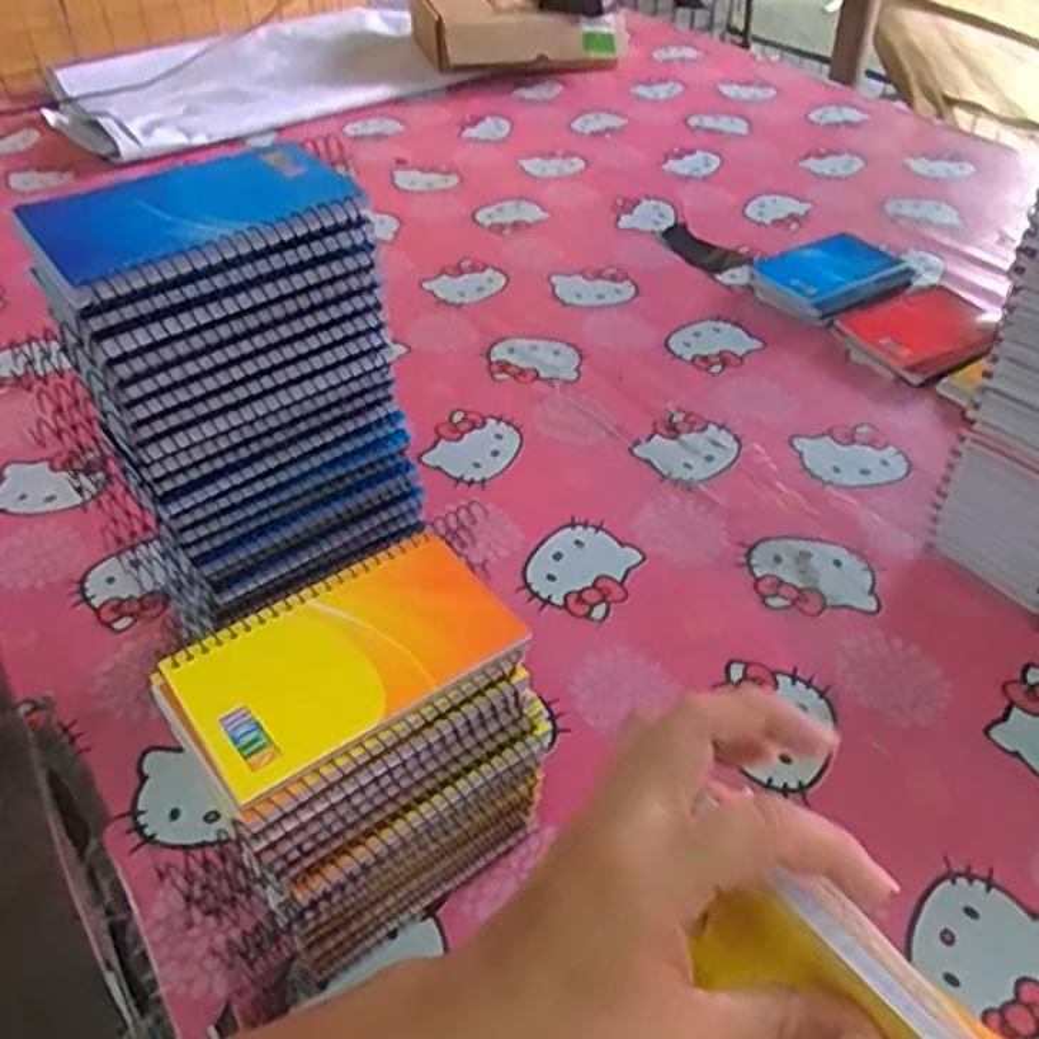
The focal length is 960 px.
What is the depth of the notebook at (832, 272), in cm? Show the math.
Opposite edges: (762, 300), (900, 258)
Actual size: about 13.6 cm
Apparent size = sqrt((900 - 762)^2 + (300 - 258)^2) = 144 px
Depth = focal length * actual size / apparent size = 960 * 13.6 / 144 = 90.7 cm
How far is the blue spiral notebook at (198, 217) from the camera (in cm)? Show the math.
Opposite edges: (40, 282), (335, 170)
Actual size: about 13.6 cm
Apparent size = sqrt((335 - 40)^2 + (282 - 170)^2) = 316 px
Depth = focal length * actual size / apparent size = 960 * 13.6 / 316 = 41.3 cm
